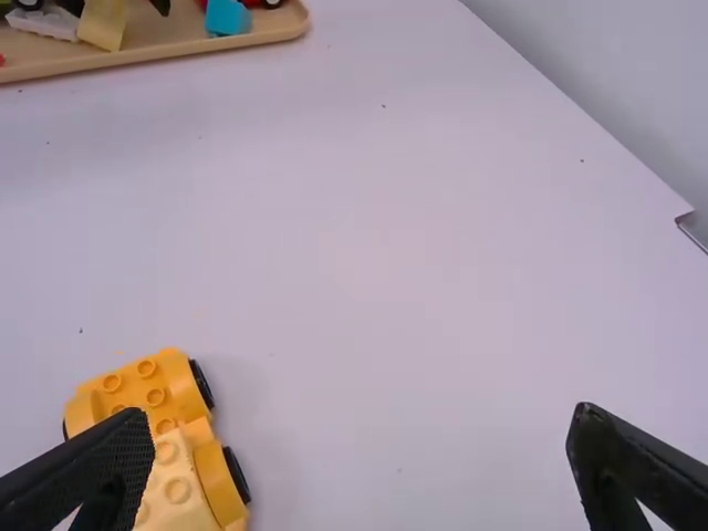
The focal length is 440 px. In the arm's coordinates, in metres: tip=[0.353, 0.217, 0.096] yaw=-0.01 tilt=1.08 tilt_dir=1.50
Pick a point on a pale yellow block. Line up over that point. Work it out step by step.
Pale yellow block: at (104, 17)
Where the gripper would land: (333, 510)
Gap right in the image ~ -0.206 m
Gap up in the image ~ 0.364 m
Image right, in the arm's axes = (cos(yaw), sin(yaw)) = (cos(-0.01), sin(-0.01)) = (1.000, -0.010)
Image up, in the arm's axes = (-sin(yaw), cos(yaw)) = (0.010, 1.000)
Move = gap right * image right + gap up * image up = -0.206 * (1.000, -0.010) + 0.364 * (0.010, 1.000) = (-0.202, 0.366) m
Target = tip + move = (0.353, 0.217) + (-0.202, 0.366) = (0.151, 0.583) m
Length of the move = sqrt((-0.202)**2 + 0.366**2) = 0.418 m
Lined up before the move (within 0.02 m)? 0.418 >= 0.02, so no
